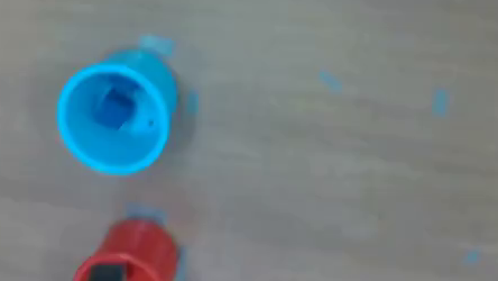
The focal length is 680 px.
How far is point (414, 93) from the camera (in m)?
0.594
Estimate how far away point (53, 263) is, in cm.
73.0
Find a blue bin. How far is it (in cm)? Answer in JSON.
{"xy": [117, 107], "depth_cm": 62.4}
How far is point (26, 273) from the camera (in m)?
0.741
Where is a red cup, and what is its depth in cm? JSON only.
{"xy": [137, 243], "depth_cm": 64.4}
